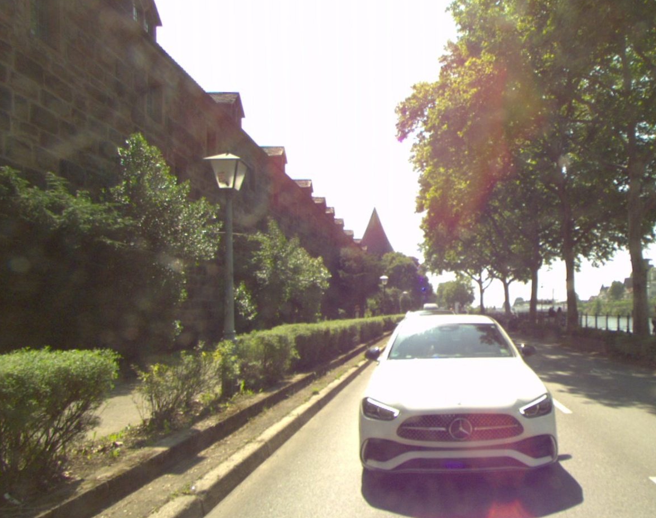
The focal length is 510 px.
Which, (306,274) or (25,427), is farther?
(306,274)

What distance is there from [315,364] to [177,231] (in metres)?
4.24

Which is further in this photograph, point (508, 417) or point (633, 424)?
point (633, 424)

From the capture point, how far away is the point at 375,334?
21333 mm

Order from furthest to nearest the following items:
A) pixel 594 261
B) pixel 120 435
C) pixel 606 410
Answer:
pixel 594 261
pixel 606 410
pixel 120 435

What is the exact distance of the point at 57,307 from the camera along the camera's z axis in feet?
31.8

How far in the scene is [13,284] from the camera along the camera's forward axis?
9296mm

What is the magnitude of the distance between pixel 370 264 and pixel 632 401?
111 ft

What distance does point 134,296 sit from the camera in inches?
487

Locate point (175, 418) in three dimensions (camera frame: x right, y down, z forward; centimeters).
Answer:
(-154, 171, 572)

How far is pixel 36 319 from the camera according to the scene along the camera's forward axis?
9359mm

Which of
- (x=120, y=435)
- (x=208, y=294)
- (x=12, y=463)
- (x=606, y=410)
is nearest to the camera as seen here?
(x=12, y=463)

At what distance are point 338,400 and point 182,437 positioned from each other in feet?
14.3

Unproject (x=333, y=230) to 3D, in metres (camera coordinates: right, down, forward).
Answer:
(1.00, -2.27, 44.88)

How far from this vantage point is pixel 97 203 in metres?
12.3

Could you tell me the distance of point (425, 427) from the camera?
13.0 ft

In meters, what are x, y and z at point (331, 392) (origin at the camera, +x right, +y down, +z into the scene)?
(0.15, 2.43, 9.30)

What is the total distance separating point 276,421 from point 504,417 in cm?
383

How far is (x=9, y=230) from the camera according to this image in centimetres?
979

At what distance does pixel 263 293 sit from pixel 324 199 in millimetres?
28335

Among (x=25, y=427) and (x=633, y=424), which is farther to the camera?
(x=633, y=424)

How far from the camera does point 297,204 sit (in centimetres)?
3295

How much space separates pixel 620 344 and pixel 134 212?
1351 centimetres
